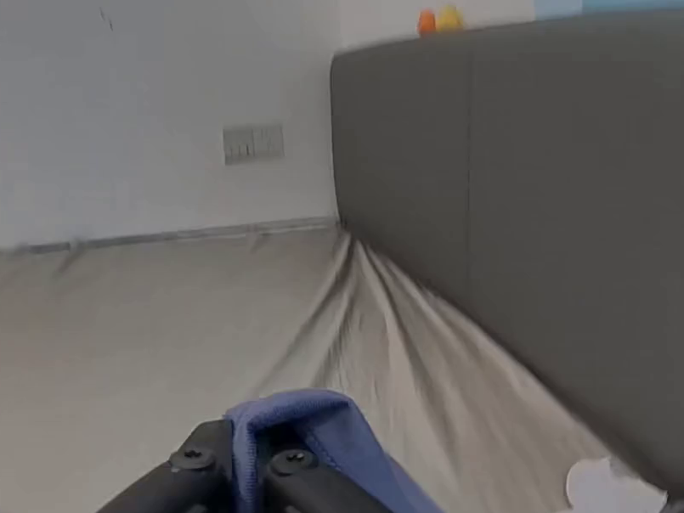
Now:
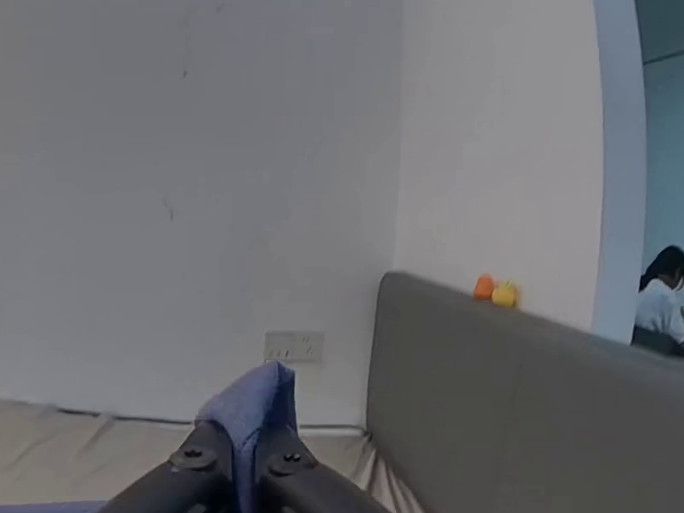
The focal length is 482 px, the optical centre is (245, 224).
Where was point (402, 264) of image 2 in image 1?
[349, 42]
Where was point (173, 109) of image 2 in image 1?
out of view
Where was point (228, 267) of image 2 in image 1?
[174, 69]
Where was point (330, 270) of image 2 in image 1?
[278, 60]
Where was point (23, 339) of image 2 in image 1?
out of view
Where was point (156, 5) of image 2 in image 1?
out of view
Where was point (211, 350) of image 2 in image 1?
[170, 157]
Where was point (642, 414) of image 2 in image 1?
[603, 65]
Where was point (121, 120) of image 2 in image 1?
out of view
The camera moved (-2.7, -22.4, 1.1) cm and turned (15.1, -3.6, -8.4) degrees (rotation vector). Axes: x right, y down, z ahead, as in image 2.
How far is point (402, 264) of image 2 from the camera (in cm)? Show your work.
In image 1: (349, 42)
Lens distortion: too large to triangulate
Depth ≈ 136.4 cm
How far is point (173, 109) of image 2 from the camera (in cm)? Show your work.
In image 1: out of view, so can't triangulate
Depth ≈ 137.4 cm
